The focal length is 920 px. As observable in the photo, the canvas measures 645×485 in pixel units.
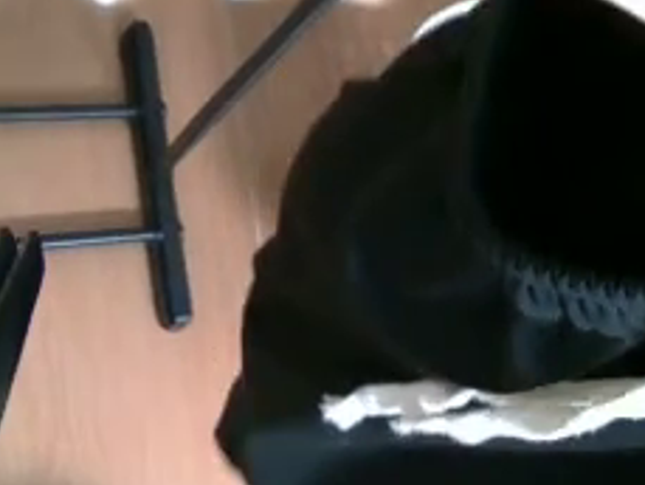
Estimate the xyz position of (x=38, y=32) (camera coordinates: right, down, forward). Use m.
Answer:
(-0.390, -0.287, 1.267)

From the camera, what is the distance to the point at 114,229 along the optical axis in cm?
121.7

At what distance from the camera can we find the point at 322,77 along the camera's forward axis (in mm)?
1444

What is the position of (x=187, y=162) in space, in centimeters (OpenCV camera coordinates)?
(-19.1, -11.3, 130.5)

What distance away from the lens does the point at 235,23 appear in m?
1.407

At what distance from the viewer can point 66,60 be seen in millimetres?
1270

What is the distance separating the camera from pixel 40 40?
4.153 ft

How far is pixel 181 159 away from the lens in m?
1.297

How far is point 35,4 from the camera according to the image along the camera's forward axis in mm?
1277

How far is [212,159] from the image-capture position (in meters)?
1.322

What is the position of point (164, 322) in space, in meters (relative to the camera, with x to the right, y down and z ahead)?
(-0.211, 0.107, 1.221)

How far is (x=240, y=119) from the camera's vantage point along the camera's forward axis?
4.464ft
